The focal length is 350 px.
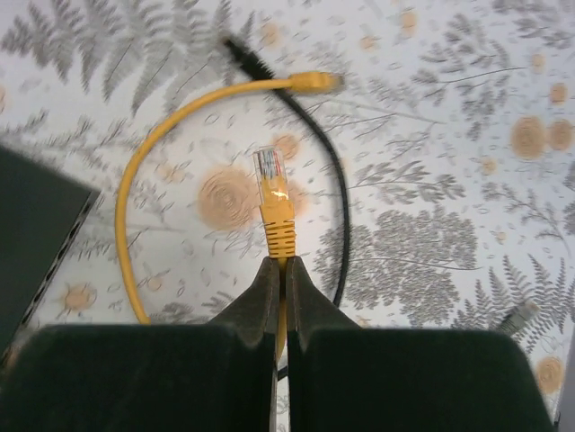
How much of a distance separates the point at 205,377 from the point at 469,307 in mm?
342

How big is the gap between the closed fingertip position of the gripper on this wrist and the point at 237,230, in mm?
112

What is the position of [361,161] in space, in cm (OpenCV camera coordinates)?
(5.8, -4.6, 27.8)

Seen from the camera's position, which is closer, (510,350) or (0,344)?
(510,350)

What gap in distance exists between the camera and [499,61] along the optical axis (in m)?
0.308

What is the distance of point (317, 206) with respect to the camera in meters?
0.271

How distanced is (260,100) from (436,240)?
0.615 ft

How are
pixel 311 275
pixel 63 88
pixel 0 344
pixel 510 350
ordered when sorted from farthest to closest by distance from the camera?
pixel 311 275
pixel 63 88
pixel 0 344
pixel 510 350

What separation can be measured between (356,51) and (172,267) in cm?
21.2

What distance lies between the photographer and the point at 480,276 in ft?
1.049

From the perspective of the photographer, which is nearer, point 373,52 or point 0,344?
point 0,344

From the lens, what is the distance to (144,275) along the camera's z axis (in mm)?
240

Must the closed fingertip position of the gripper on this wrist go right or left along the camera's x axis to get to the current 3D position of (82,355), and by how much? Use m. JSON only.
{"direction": "left", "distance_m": 0.018}

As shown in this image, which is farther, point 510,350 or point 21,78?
point 21,78

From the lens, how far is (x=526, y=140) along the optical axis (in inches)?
12.72

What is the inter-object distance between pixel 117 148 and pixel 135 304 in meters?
0.104

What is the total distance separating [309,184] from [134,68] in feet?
0.468

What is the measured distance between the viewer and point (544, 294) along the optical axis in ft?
1.126

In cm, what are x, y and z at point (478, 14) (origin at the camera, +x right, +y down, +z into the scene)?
(16.3, -17.5, 29.8)

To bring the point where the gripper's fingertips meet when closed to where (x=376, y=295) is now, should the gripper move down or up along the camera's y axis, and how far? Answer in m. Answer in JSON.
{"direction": "down", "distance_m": 0.043}

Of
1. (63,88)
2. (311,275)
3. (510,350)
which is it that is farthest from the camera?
(311,275)

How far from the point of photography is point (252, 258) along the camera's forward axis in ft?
0.853

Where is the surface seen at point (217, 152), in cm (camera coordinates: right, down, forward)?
(-4.9, -4.7, 24.7)

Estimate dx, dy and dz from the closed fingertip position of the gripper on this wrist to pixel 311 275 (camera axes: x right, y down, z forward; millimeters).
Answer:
(20, 24, 125)

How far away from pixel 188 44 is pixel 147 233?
0.130 metres

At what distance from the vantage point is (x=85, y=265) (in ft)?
0.753

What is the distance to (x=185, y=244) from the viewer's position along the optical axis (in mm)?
246
